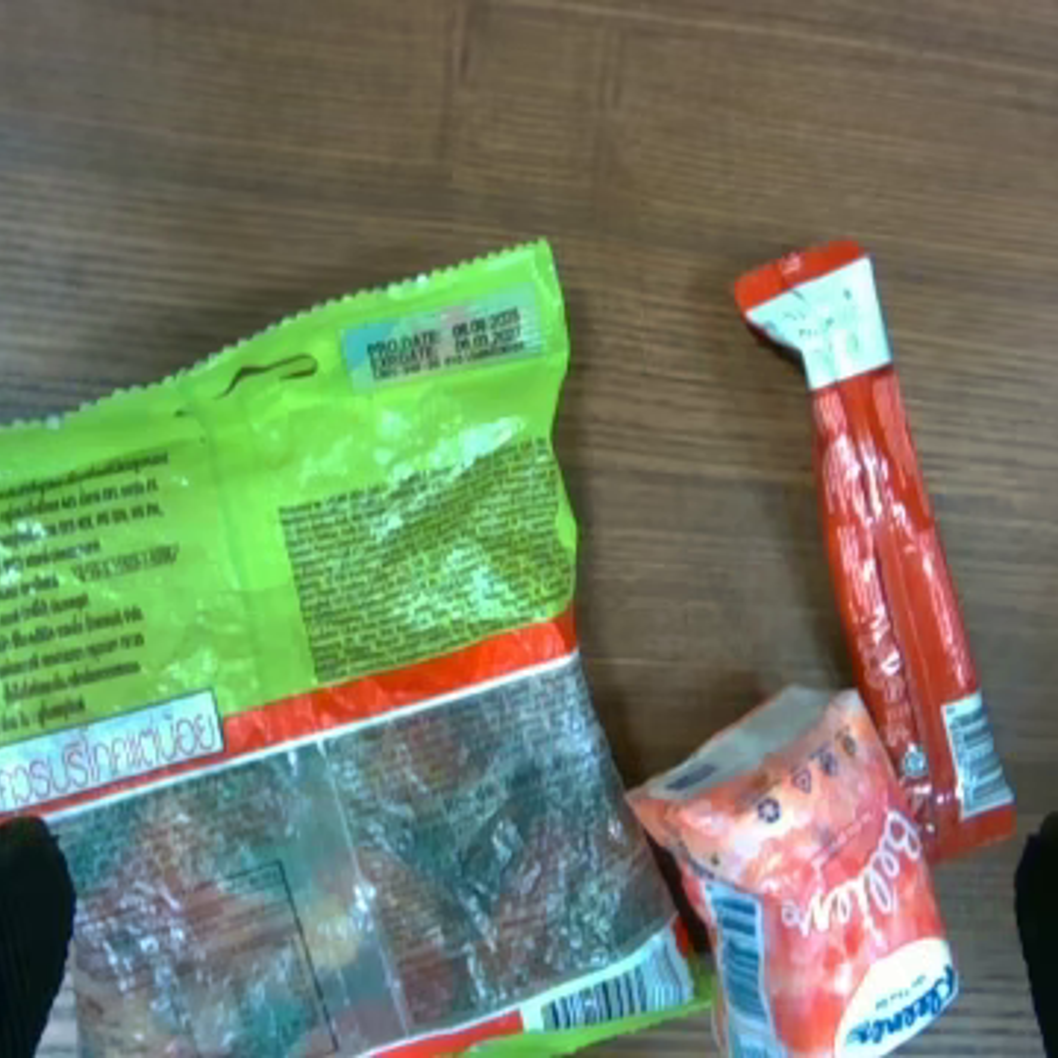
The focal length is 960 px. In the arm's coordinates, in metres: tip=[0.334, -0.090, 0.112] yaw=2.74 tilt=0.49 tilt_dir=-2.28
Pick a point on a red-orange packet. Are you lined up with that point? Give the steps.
Red-orange packet: at (803, 295)
Spot straight below the gripper: (467, 705)
Offset right in the image ≈ 0.077 m
Offset up in the image ≈ 0.090 m
Image right, in the arm's axes = (cos(yaw), sin(yaw)) = (cos(2.74), sin(2.74)) = (-0.920, 0.391)
Image up, in the arm's axes = (-sin(yaw), cos(yaw)) = (-0.391, -0.920)
Move = offset right × image right + offset up × image up = 0.077 × (-0.920, 0.391) + 0.090 × (-0.391, -0.920) = (-0.106, -0.053) m
Goal = tip + move = (0.334, -0.090) + (-0.106, -0.053) = (0.228, -0.143) m
Length of the move = √((-0.106)² + (-0.053)²) = 0.119 m
Lined up (within 0.02 m)? 0.119 ≥ 0.02, so no
